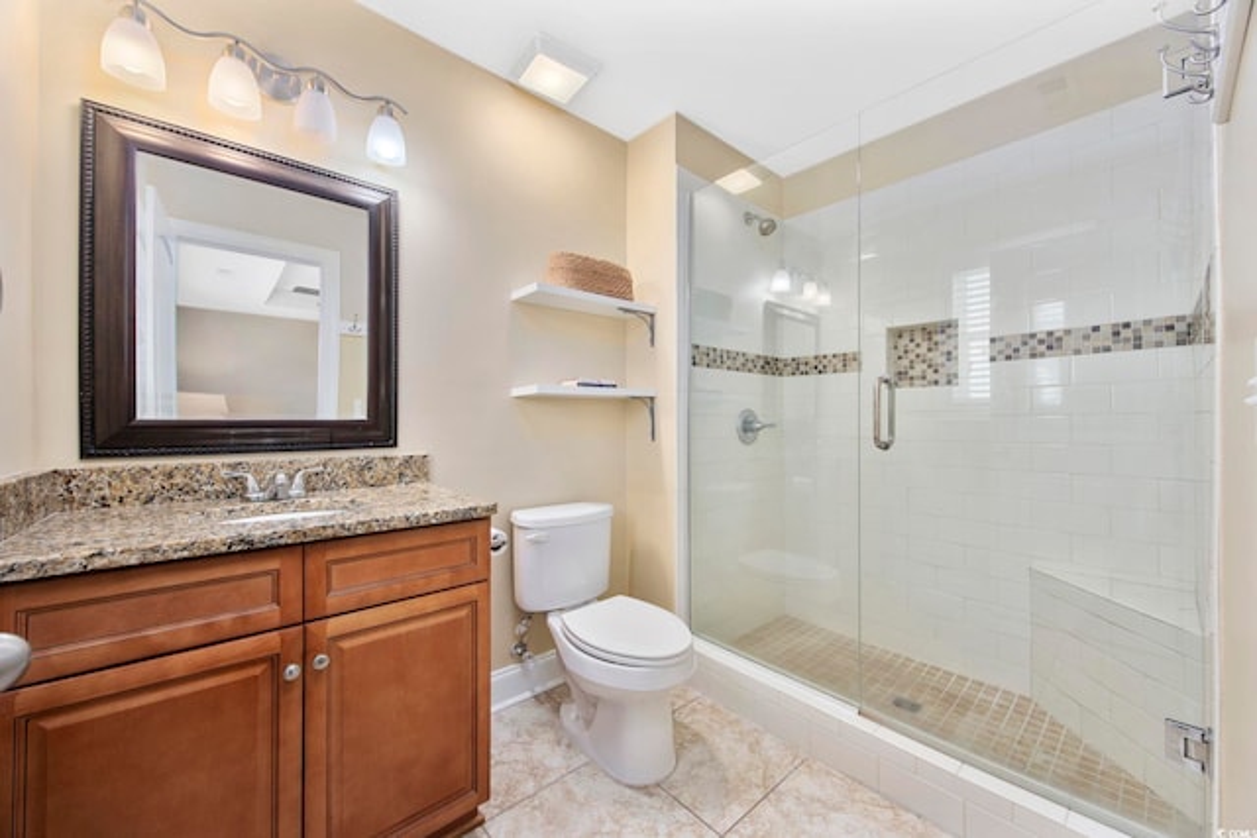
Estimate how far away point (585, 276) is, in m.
1.960
